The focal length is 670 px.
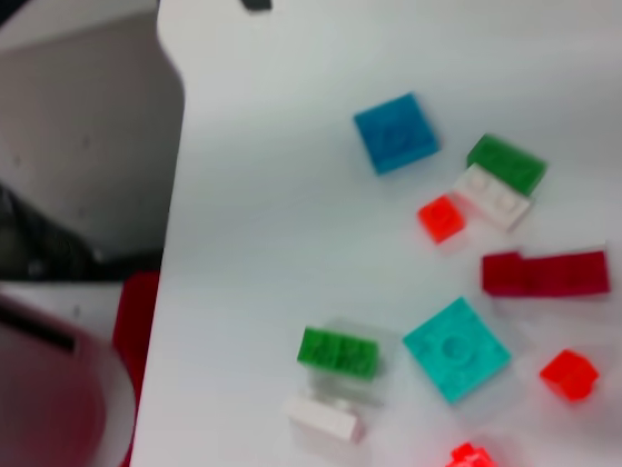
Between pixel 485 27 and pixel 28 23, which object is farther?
pixel 28 23

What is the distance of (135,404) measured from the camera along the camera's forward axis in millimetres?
734

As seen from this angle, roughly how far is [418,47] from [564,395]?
7.11 inches

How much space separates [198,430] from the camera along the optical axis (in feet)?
0.927

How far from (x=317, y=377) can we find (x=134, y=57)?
55.8 centimetres

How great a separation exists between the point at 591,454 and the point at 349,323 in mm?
104

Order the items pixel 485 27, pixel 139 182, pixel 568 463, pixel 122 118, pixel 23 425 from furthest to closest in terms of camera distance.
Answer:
1. pixel 139 182
2. pixel 122 118
3. pixel 23 425
4. pixel 485 27
5. pixel 568 463

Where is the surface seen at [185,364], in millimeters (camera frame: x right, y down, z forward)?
(-55, 57, 296)

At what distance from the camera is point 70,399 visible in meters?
0.677

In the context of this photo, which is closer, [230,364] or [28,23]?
[230,364]

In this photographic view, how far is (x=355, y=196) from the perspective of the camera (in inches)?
12.23

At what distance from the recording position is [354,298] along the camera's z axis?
291mm

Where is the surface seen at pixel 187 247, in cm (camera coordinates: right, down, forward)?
(-5.8, 0.7, 31.9)

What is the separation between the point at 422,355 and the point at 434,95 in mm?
129

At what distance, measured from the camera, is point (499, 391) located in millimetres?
263

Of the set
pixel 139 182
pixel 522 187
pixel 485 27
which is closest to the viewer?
pixel 522 187

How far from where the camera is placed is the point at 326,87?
0.339 meters

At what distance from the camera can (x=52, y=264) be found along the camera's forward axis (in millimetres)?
1108

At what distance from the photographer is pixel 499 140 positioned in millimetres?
298

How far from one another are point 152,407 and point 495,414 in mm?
142

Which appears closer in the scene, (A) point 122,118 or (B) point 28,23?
(B) point 28,23

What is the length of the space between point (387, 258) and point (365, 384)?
0.055m

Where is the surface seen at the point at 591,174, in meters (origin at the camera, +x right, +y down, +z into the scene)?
(0.121, -0.026, 0.290)
